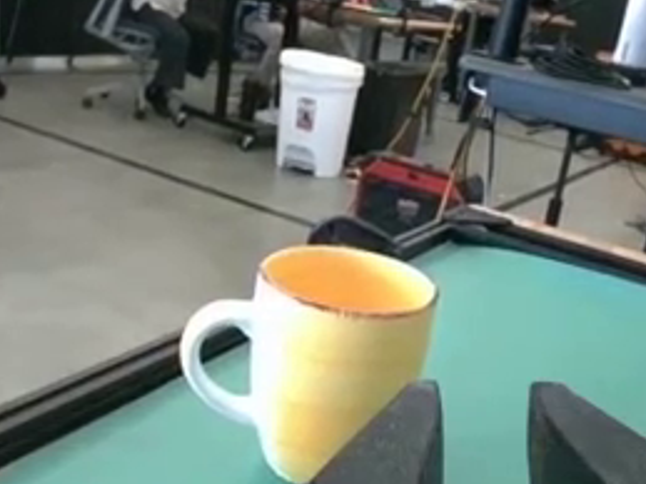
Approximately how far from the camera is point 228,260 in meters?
3.23

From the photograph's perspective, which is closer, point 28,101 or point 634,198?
point 634,198

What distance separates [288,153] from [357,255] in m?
4.37

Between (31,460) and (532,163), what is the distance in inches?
164.00

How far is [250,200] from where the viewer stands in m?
4.03

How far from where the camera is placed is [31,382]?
2.22m

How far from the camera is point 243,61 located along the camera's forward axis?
17.781ft

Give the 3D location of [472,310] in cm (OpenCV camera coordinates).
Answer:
(12.2, 5.6, 64.4)

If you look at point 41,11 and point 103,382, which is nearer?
point 103,382

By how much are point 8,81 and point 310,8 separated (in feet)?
7.31

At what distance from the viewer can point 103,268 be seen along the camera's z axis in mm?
3026

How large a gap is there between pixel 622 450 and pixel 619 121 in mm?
1156

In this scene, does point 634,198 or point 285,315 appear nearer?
point 285,315

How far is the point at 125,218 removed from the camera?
355.9 cm

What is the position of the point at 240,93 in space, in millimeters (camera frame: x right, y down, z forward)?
(-520, -971, 5456)

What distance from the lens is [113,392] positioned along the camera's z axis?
45.9 cm

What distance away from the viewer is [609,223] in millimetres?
3299
